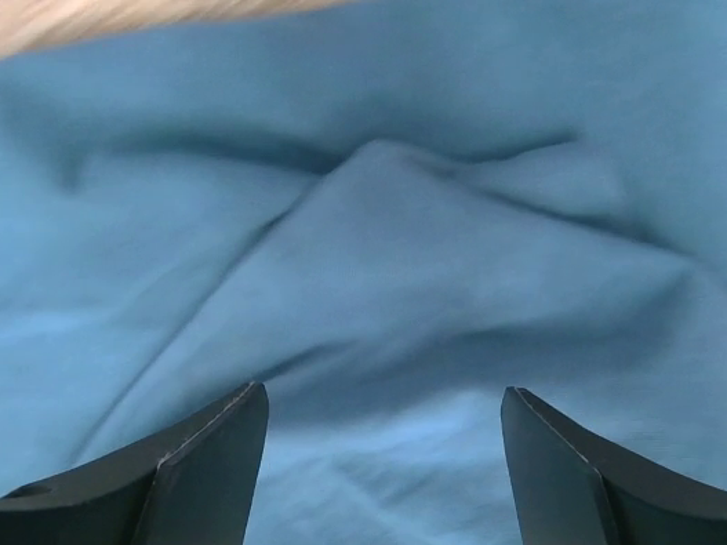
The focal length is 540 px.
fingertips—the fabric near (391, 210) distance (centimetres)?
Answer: About 7.3 centimetres straight-line.
